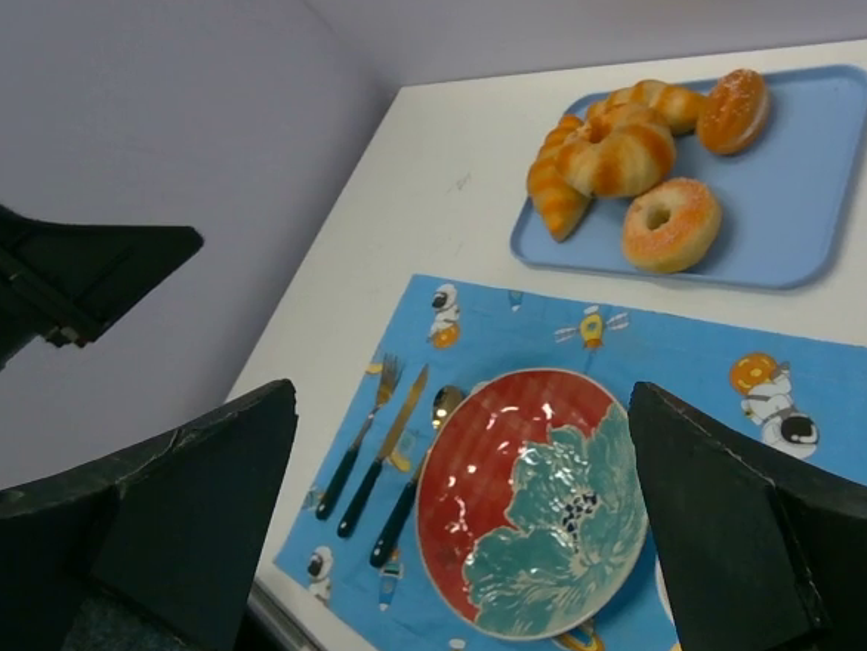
**Question:** Look at the spoon at (450, 397): is the blue tray at (783, 191) to its left or its right in the photo?
**Answer:** right

**Question:** Which horizontal side of the robot's hand does the plate at (533, 512) occupy in the photo?
**Answer:** right

**Question:** in the picture, is the blue tray at (783, 191) down or up relative to the plate at (533, 512)?
**Answer:** up

**Question:** In this photo, which way must the spoon at (450, 397) travel vertically to reach the plate at (533, 512): up or down?
**Answer:** down

